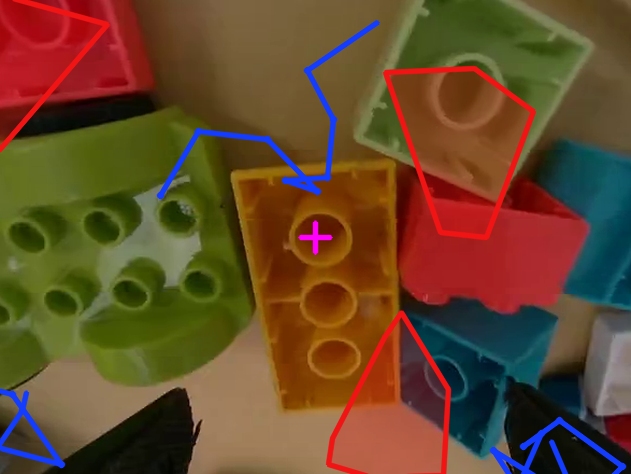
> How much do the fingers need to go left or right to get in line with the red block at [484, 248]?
right 1.1 inches
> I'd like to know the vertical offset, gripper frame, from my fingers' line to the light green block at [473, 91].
up 2.6 inches
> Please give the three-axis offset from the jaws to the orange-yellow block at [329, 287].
left 0.2 inches, up 0.8 inches and forward 0.8 inches
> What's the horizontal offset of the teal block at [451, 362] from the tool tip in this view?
right 1.1 inches
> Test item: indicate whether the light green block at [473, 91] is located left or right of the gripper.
right
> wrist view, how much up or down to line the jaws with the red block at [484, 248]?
up 1.5 inches
